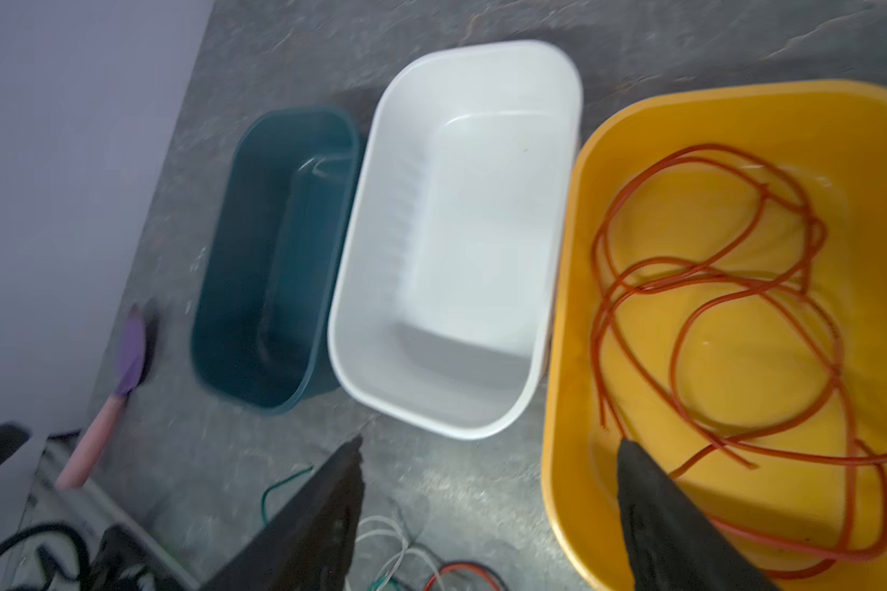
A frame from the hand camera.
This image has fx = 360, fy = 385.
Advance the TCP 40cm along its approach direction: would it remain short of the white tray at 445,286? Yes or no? no
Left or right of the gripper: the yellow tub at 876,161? right
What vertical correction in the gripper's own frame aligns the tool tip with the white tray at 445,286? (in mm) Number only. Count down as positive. 74
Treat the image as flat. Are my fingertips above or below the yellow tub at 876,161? below
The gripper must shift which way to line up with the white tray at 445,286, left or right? left
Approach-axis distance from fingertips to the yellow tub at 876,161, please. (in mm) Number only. 119
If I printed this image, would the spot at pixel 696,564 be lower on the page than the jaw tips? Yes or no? yes
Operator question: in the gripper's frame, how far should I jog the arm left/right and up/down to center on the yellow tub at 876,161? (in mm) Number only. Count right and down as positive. 197, -45
